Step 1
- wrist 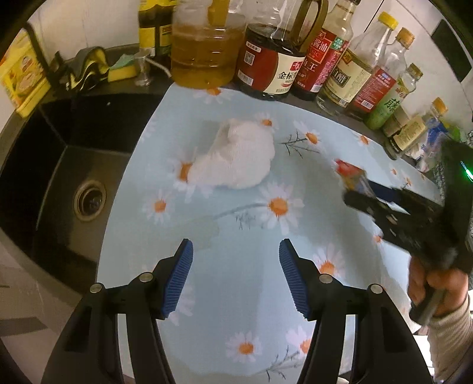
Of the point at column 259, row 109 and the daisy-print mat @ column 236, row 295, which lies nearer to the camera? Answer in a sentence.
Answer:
Comparing how far the point at column 259, row 109 and the daisy-print mat @ column 236, row 295 are from the camera, the nearer is the daisy-print mat @ column 236, row 295.
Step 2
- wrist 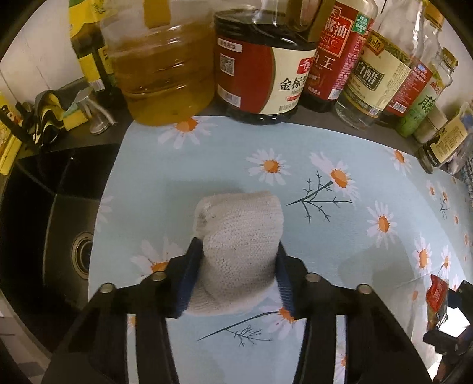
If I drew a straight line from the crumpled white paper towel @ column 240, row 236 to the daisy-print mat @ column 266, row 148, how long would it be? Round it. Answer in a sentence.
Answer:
The direct distance between the crumpled white paper towel @ column 240, row 236 and the daisy-print mat @ column 266, row 148 works out to 11 cm.
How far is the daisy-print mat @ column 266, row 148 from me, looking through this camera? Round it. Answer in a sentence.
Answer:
In camera coordinates, the daisy-print mat @ column 266, row 148 has a depth of 18 cm.
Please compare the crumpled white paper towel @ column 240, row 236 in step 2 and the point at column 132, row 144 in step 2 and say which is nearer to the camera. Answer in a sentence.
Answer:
Between the point at column 132, row 144 in step 2 and the crumpled white paper towel @ column 240, row 236 in step 2, the nearer to the camera turns out to be the crumpled white paper towel @ column 240, row 236 in step 2.
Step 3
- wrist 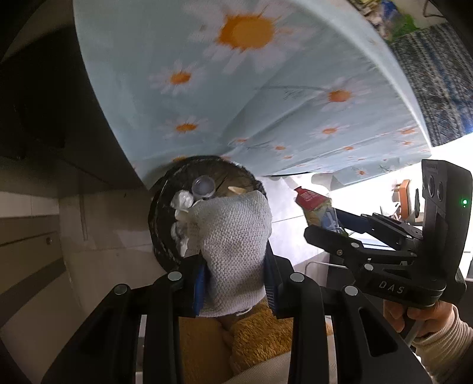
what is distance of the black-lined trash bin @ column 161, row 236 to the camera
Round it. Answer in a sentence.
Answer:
The camera sees the black-lined trash bin @ column 161, row 236 at a depth of 31 cm.
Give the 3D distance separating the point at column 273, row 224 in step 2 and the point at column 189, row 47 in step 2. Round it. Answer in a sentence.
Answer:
From the point at column 273, row 224 in step 2 to the point at column 189, row 47 in step 2 it is 16 cm.
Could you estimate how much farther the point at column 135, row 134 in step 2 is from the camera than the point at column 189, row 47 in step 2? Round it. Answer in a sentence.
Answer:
With the point at column 189, row 47 in step 2 set to zero depth, the point at column 135, row 134 in step 2 sits at 6 cm.
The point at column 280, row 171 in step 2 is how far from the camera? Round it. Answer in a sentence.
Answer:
The depth of the point at column 280, row 171 in step 2 is 17 cm.
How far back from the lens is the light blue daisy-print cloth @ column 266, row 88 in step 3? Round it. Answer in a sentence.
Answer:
The depth of the light blue daisy-print cloth @ column 266, row 88 in step 3 is 12 cm.
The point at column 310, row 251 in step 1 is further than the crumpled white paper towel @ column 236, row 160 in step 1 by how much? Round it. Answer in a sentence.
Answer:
The distance from the camera to the point at column 310, row 251 in step 1 minus the distance to the crumpled white paper towel @ column 236, row 160 in step 1 comes out to 3 cm.
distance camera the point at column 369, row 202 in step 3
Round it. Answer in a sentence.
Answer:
The estimated depth of the point at column 369, row 202 in step 3 from the camera is 158 cm.
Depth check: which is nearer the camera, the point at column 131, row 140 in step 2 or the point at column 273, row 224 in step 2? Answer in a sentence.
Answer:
Of the point at column 131, row 140 in step 2 and the point at column 273, row 224 in step 2, the lower depth value goes to the point at column 273, row 224 in step 2.
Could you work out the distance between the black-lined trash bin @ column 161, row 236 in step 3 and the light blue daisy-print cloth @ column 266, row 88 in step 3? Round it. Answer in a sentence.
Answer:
The 3D distance between the black-lined trash bin @ column 161, row 236 in step 3 and the light blue daisy-print cloth @ column 266, row 88 in step 3 comes to 30 cm.
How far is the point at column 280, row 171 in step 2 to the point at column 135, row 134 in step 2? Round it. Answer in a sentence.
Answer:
The estimated distance from the point at column 135, row 134 in step 2 to the point at column 280, row 171 in step 2 is 16 cm.
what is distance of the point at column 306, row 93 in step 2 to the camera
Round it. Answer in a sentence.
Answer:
Seen from the camera, the point at column 306, row 93 in step 2 lies at a depth of 19 cm.
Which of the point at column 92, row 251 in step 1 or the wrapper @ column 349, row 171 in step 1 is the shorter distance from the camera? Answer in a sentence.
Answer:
When the point at column 92, row 251 in step 1 and the wrapper @ column 349, row 171 in step 1 are compared by distance to the camera, the closer is the wrapper @ column 349, row 171 in step 1.
